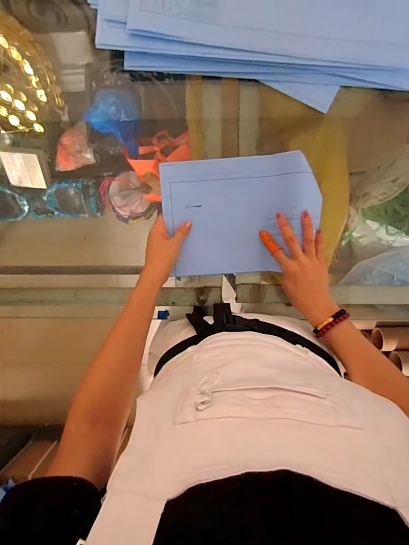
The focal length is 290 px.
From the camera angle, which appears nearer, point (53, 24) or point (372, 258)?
point (372, 258)

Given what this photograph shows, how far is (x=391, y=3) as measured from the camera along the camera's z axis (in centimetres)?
50.8

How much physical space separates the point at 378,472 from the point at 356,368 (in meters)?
0.255

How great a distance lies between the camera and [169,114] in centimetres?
112.0

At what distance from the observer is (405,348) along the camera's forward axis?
1.017 m

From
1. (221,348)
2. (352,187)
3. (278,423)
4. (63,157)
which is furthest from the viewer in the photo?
(63,157)

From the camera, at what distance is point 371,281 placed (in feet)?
3.793

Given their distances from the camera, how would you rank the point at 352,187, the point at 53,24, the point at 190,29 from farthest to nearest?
the point at 53,24 > the point at 352,187 > the point at 190,29

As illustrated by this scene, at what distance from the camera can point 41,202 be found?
141.3 centimetres

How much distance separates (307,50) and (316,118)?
0.650ft

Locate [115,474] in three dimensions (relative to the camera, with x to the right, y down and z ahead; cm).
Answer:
(-6.5, 14.8, 21.5)

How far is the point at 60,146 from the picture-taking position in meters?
1.312

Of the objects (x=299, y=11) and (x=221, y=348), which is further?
(x=299, y=11)

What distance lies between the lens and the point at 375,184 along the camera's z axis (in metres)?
0.987

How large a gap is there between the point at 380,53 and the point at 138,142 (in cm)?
83.7

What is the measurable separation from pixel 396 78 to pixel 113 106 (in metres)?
0.902

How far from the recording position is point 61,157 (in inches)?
52.49

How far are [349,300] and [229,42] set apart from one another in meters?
0.526

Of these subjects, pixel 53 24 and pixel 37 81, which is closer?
pixel 37 81

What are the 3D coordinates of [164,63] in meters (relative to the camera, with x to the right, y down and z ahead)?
(-0.074, -0.392, 0.541)

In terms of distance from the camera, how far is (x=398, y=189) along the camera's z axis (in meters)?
0.872

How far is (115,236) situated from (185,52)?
103.1cm

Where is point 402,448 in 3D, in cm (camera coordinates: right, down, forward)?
(14.1, 12.5, 21.1)
